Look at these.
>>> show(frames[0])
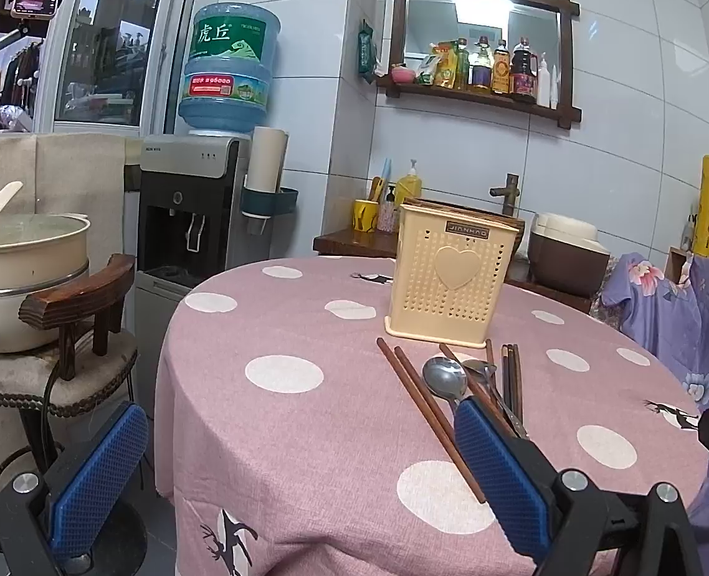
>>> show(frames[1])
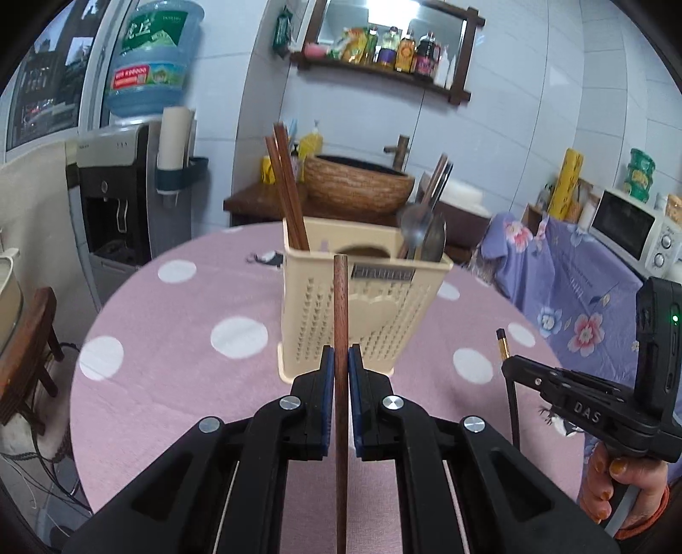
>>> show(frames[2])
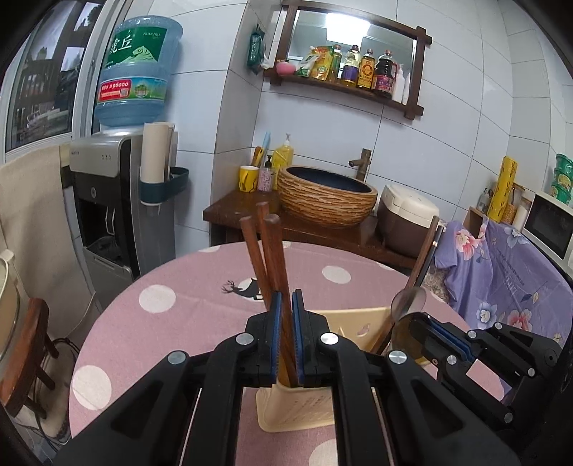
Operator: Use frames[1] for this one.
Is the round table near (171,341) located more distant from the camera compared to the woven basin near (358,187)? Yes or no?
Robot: No
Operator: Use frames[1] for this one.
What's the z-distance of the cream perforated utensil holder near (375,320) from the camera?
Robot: Approximately 22.7 cm
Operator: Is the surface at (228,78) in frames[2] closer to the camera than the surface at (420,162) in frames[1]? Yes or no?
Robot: Yes
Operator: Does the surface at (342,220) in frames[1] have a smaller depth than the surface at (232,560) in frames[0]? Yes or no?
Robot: No
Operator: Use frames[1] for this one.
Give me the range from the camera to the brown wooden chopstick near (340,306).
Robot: Approximately 11.6 cm
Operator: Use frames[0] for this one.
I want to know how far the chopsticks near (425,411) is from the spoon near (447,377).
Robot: Approximately 5.0 cm
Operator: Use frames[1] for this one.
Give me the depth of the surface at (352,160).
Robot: Approximately 96.8 cm
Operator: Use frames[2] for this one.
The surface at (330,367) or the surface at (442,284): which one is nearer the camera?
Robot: The surface at (330,367)
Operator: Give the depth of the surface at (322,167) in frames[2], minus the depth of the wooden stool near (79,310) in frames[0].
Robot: 64.5 cm
